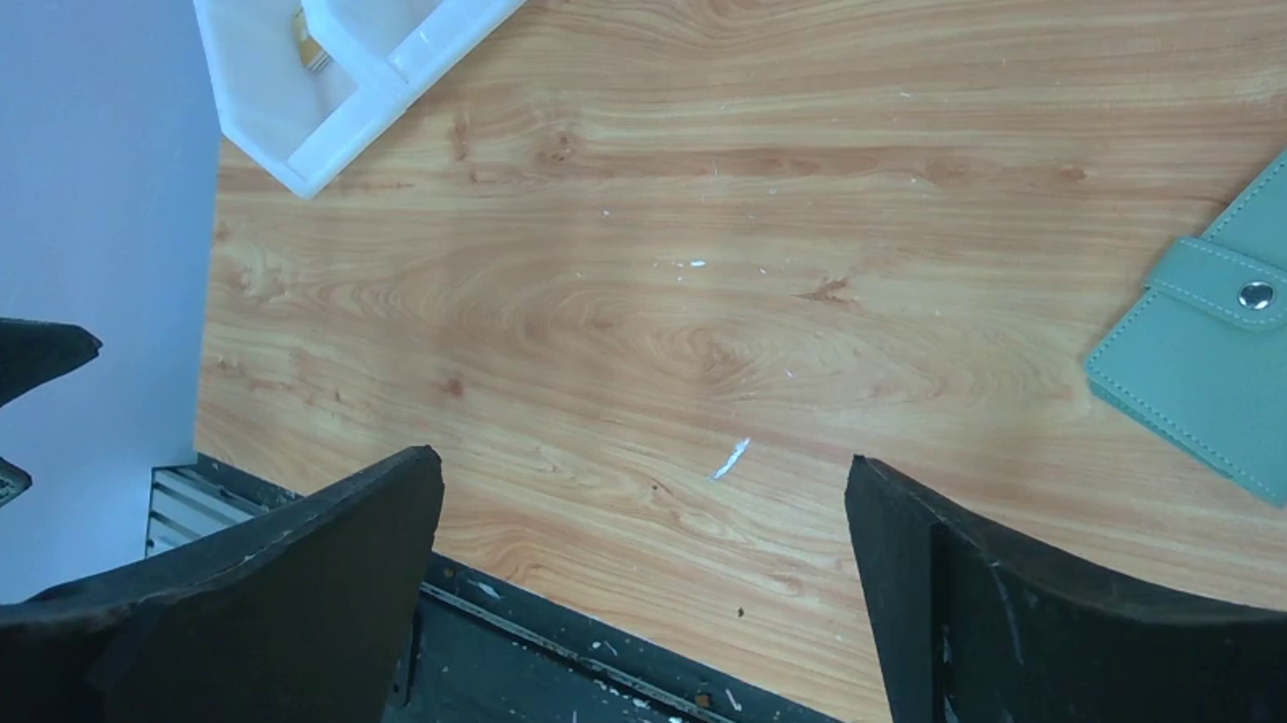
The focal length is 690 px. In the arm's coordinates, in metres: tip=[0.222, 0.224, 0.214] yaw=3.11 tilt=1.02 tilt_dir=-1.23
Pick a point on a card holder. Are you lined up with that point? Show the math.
Card holder: pixel (1223, 363)
Spot straight below the gripper: (881, 432)
Offset right in the image ≈ 0.124 m
Offset up in the image ≈ 0.027 m
Image right, in the arm's axes = (cos(yaw), sin(yaw)) = (cos(3.11), sin(3.11)) = (-1.000, 0.032)
Image up, in the arm's axes = (-sin(yaw), cos(yaw)) = (-0.032, -1.000)
Move = offset right × image right + offset up × image up = 0.124 × (-1.000, 0.032) + 0.027 × (-0.032, -1.000) = (-0.125, -0.023) m
Target = tip + move = (0.222, 0.224) + (-0.125, -0.023) = (0.097, 0.201) m
Distance to move = √((-0.125)² + (-0.023)²) = 0.127 m
Lined up (within 0.02 m)? 0.127 ≥ 0.02, so no
